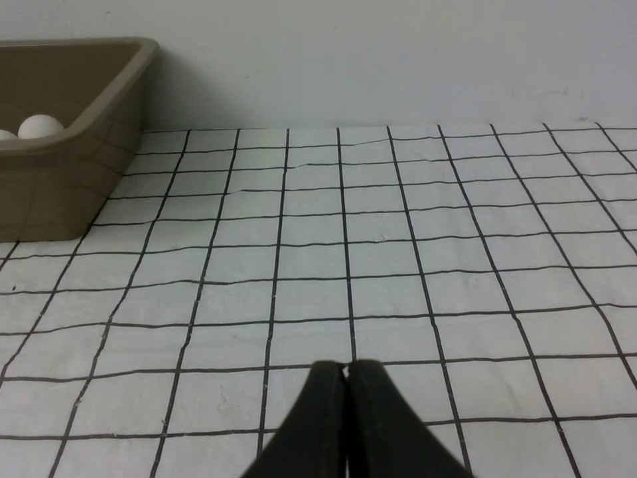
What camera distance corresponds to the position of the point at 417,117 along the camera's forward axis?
1.906ft

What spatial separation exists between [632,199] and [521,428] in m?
0.25

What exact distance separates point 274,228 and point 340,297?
0.10 metres

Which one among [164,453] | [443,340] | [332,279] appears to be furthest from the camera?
[332,279]

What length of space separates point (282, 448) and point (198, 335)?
277 millimetres

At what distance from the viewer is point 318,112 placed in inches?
22.97

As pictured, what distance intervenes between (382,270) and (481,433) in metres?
0.14

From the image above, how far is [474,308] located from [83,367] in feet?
0.74

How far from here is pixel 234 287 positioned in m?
0.39

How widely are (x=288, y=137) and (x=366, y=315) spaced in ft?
0.88

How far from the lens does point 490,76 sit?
1.818 feet

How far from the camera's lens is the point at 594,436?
11.03 inches

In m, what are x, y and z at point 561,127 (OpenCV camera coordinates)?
(0.226, -0.104, 0.563)

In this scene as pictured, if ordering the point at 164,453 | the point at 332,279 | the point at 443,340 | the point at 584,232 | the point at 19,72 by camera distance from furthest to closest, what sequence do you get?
the point at 19,72
the point at 584,232
the point at 332,279
the point at 443,340
the point at 164,453

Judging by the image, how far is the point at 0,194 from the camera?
0.41m

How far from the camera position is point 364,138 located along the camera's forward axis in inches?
22.30

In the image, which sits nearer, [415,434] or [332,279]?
[415,434]

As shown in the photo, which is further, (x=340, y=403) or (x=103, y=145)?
(x=103, y=145)

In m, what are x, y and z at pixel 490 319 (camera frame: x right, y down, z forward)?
(0.100, 0.047, 0.350)

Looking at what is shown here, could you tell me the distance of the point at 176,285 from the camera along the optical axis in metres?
0.39

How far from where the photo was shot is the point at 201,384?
1.047ft

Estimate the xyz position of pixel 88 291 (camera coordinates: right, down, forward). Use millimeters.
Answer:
(-149, 34, 394)

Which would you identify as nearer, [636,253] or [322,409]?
[322,409]
